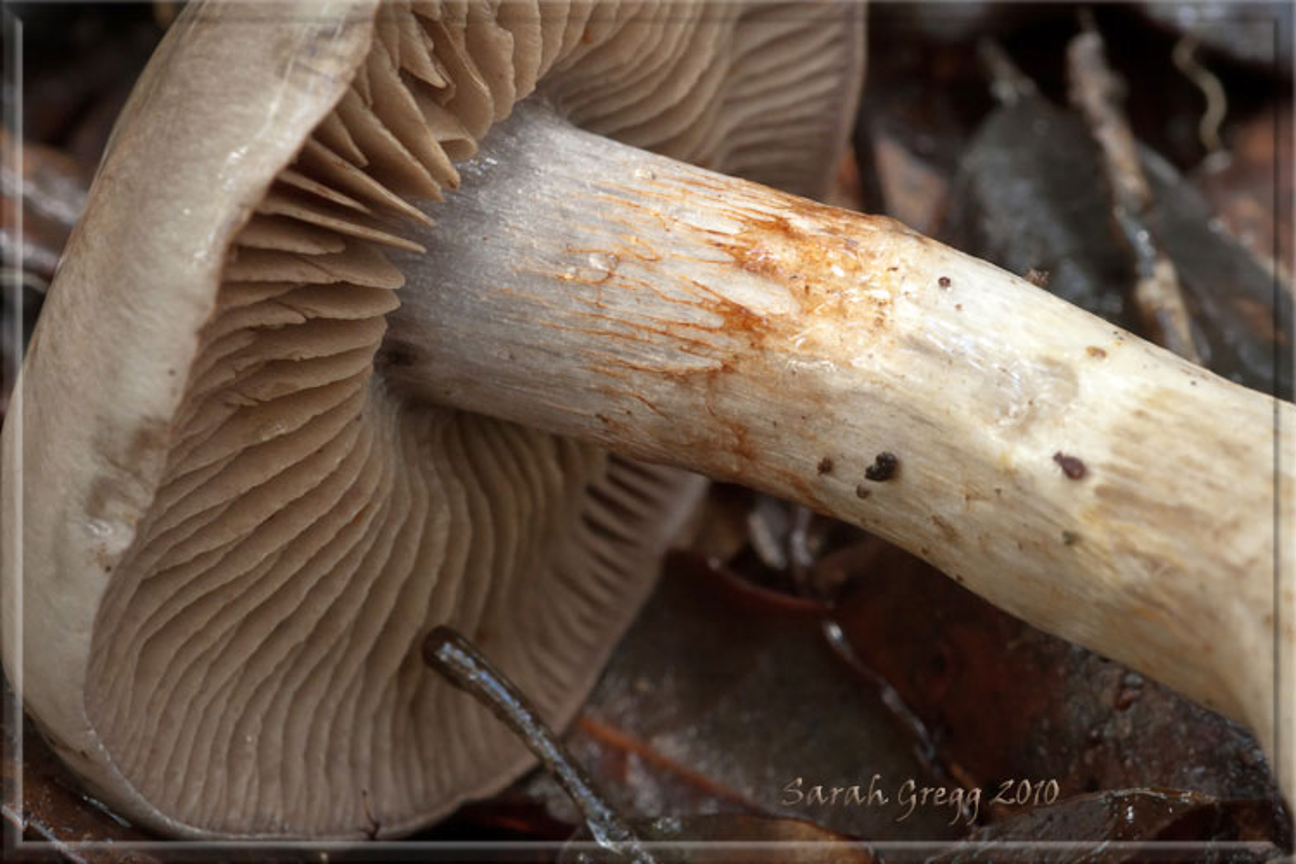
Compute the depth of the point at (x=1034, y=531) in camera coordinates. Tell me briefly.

117 millimetres, roughly.

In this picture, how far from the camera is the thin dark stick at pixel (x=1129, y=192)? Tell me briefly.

It's roughly 154 millimetres from the lens.

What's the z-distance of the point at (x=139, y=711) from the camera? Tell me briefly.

Depth: 125 millimetres.

